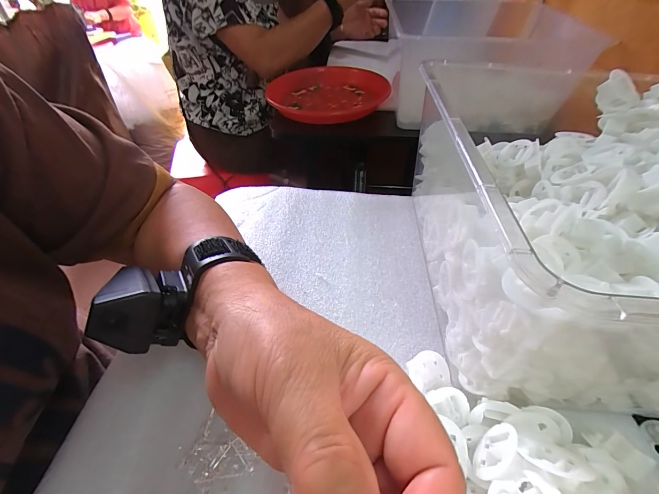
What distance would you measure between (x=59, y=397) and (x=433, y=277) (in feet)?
1.000

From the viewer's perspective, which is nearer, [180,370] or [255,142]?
[180,370]

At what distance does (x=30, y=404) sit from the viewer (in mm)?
183

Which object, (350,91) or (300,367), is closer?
(300,367)

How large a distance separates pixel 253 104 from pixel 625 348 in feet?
2.773

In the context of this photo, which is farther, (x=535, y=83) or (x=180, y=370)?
(x=535, y=83)

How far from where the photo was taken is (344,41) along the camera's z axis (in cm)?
91.3

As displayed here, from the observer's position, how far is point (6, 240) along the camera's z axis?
0.190m

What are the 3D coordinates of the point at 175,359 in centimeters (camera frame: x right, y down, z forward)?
(-11.5, 8.4, 23.5)

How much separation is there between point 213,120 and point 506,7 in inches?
27.25

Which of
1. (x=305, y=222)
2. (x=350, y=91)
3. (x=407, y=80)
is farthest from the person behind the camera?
(x=407, y=80)

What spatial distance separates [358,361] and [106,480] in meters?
0.185

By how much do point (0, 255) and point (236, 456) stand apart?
188 millimetres

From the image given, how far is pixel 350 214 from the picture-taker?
368mm

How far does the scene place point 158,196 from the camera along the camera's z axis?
26.7 centimetres

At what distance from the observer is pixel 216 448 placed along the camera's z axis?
7.70 inches

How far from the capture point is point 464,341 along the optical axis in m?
0.209

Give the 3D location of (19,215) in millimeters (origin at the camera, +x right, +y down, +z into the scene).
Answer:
(-187, -19, 191)

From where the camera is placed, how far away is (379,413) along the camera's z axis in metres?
0.112

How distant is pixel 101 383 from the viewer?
22.6 cm

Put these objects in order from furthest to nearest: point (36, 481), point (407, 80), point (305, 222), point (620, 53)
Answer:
point (407, 80), point (620, 53), point (305, 222), point (36, 481)

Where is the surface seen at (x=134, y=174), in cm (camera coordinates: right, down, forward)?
(-15.7, -5.9, 25.5)

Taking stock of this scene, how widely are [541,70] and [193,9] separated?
2.146ft
